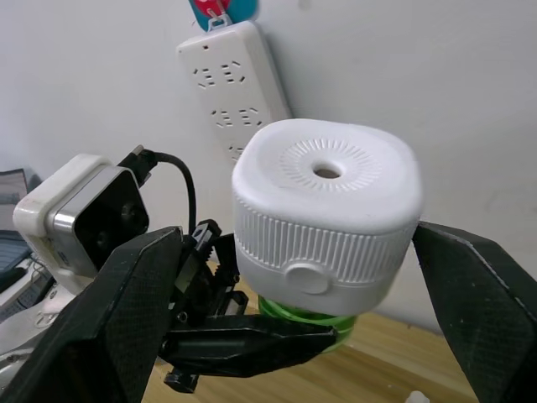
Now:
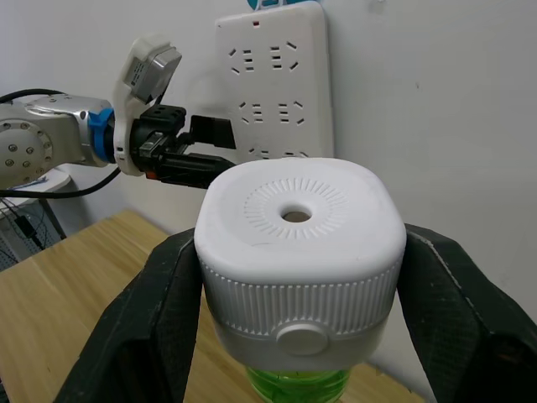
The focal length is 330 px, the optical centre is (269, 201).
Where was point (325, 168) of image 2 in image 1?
moved
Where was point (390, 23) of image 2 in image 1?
[328, 17]
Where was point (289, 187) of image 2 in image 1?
moved
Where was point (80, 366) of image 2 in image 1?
on the gripper
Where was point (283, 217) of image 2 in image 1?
moved
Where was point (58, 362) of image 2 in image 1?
hidden
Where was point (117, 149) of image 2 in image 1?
moved
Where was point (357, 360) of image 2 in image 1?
on the gripper
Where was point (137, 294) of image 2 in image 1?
on the gripper
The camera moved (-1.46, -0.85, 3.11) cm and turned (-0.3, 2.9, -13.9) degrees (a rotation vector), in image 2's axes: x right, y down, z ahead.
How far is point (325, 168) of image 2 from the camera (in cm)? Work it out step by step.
Same point in image 1: it moved, so can't triangulate
Depth by eye ≈ 11.1 cm
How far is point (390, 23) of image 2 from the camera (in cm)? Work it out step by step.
Same point in image 1: (328, 17)
Lens distortion: small
Corrected for the turn = (328, 17) rotated by (0.3, -2.9, 13.9) degrees = (353, 34)
Disparity in x = 353 - 390 = -37 px
Pixels from centre = 353 - 269 = 84 px
Depth = (focal length * move right - pixels from centre * move ahead) / disparity = (330 * (-1.46) - 84 * 3.11) / (-37) = (-481.8 - 261.24) / (-37) = -743.04 / (-37) = 20.1 cm
